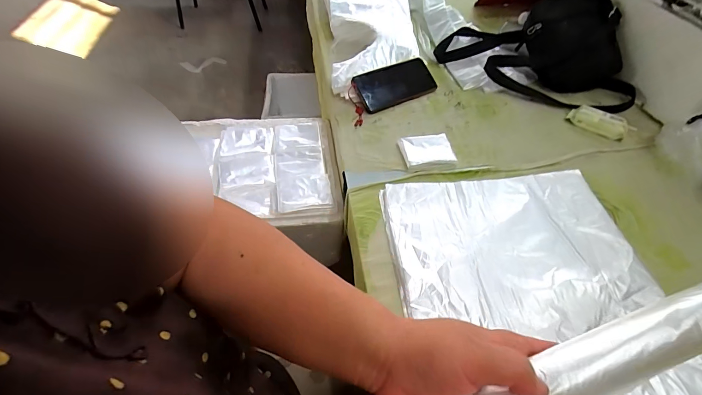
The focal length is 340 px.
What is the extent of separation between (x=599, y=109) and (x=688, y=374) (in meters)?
0.439

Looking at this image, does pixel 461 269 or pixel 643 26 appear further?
pixel 643 26

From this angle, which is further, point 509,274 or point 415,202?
point 415,202

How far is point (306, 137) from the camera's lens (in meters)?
0.642

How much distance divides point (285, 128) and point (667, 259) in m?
0.616

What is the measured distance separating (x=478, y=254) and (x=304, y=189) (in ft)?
0.925

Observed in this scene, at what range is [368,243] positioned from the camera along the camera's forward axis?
0.453 meters

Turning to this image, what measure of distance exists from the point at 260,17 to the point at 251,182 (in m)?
2.285

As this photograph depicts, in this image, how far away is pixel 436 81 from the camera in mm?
697

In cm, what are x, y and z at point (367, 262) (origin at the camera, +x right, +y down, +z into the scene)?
(2.1, 8.2, 43.5)

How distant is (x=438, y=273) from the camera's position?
419 mm

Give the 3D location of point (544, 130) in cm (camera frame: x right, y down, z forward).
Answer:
(33.6, -11.7, 60.1)

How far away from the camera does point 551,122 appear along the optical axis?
616mm

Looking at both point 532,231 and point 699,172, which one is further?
point 699,172

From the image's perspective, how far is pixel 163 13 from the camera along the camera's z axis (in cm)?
231.4

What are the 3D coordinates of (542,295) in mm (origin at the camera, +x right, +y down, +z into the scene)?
(222, 114, 400)

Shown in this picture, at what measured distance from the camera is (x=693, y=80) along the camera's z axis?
1.813ft

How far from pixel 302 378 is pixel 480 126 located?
1.610 feet

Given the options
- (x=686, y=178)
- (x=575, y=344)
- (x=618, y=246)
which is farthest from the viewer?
(x=686, y=178)

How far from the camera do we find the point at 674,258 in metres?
0.451

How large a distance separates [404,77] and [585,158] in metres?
0.342

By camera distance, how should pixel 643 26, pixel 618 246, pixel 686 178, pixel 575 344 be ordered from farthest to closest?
pixel 643 26 > pixel 686 178 > pixel 618 246 > pixel 575 344

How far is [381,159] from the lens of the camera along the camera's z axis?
0.560 m
